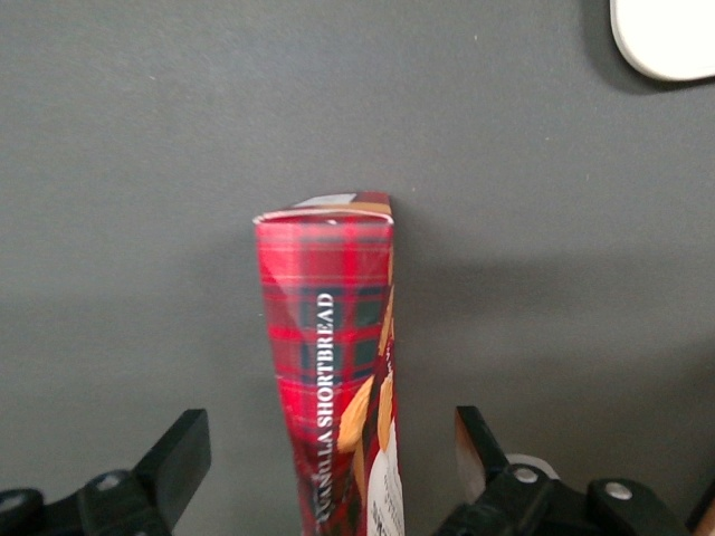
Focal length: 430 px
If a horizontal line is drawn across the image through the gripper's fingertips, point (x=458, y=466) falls below it.
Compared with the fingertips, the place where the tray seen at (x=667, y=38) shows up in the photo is higher.
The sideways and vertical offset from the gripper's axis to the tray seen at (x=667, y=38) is 15.7 cm to the right and 15.4 cm up.
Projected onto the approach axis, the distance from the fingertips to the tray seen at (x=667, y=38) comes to 6.5 cm.
